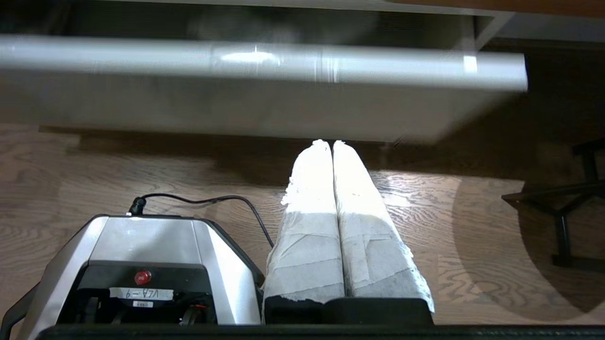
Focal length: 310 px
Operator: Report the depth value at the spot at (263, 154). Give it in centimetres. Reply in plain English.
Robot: The spot at (263, 154) lies at roughly 92.6 centimetres from the camera.
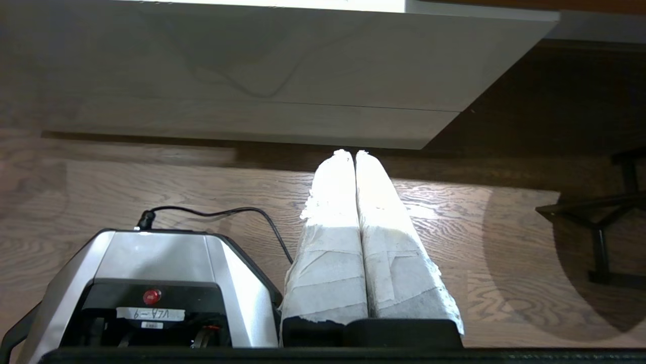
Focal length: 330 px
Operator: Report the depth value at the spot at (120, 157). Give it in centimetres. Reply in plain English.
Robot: The spot at (120, 157) lies at roughly 93.2 centimetres from the camera.
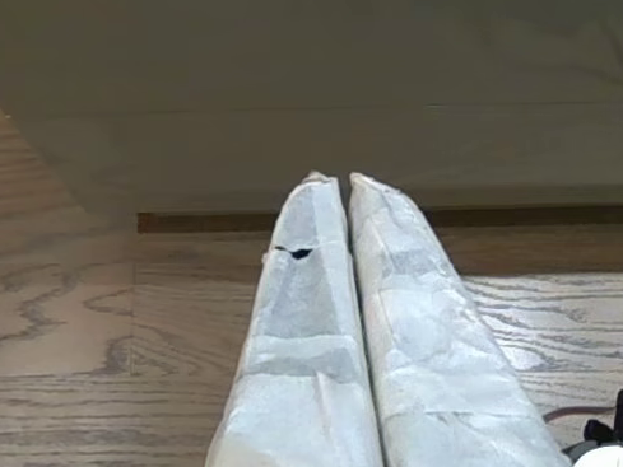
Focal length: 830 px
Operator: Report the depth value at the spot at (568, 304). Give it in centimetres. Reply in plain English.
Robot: The spot at (568, 304) lies at roughly 94.6 centimetres from the camera.
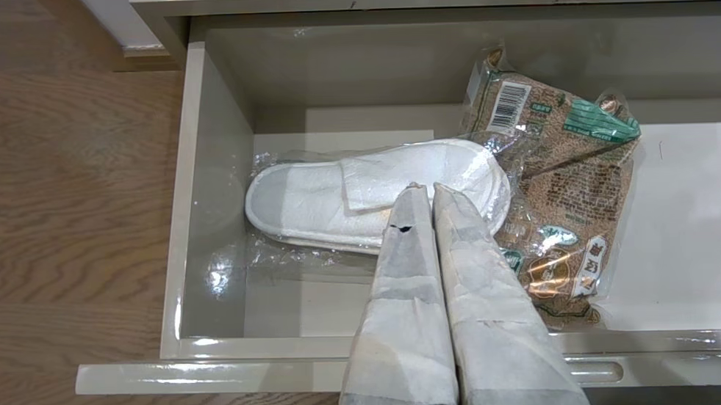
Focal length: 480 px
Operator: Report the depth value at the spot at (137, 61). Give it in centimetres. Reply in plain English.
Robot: The spot at (137, 61) lies at roughly 107.8 centimetres from the camera.
